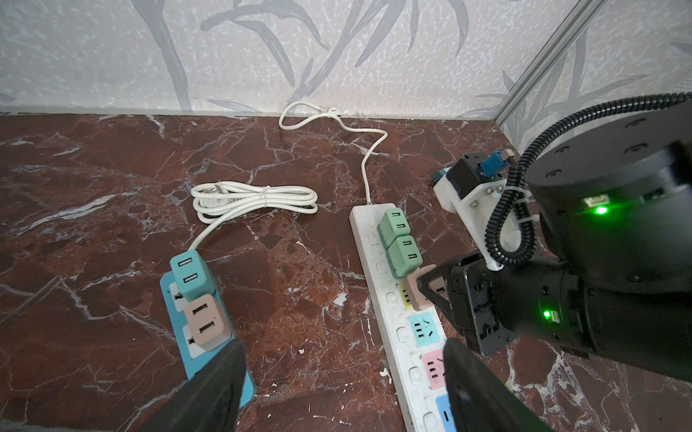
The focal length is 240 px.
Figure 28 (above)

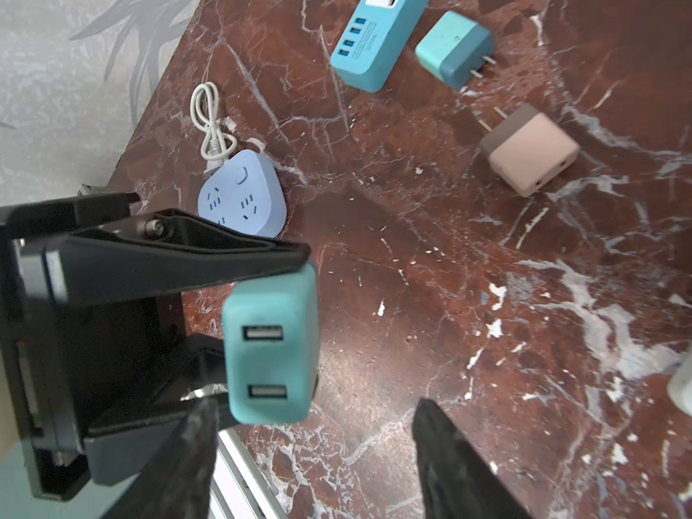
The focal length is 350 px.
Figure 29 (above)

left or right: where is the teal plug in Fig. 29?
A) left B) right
B
